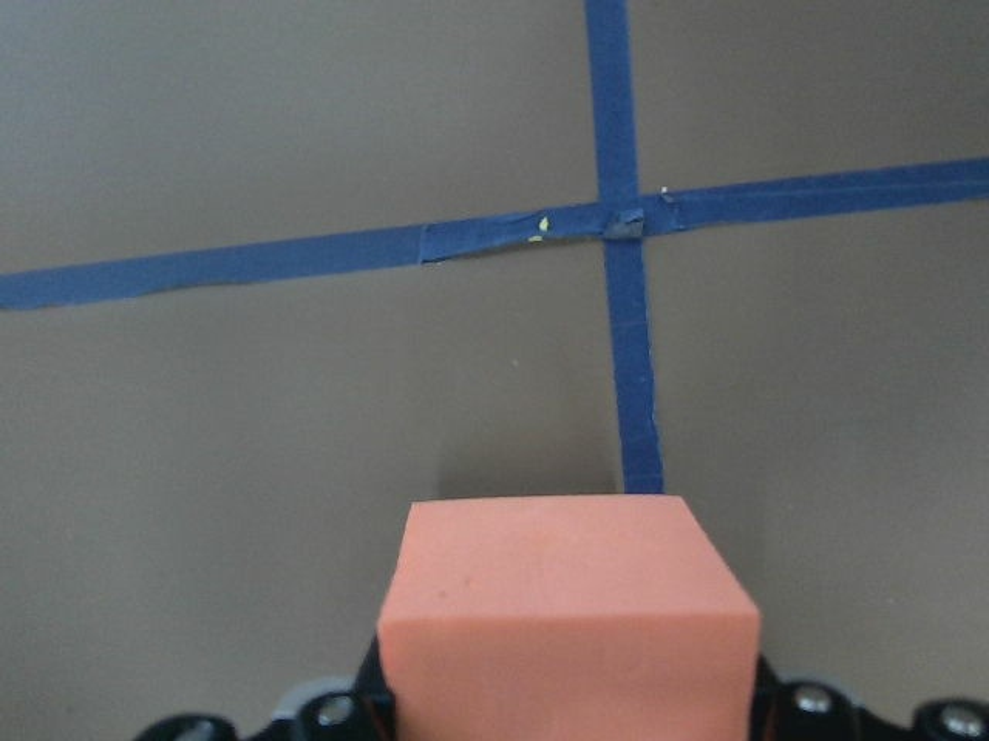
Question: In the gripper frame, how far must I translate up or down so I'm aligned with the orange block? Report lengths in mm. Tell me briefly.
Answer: I'd say 24mm up.

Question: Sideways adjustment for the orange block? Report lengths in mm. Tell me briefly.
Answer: Should be 4mm left.

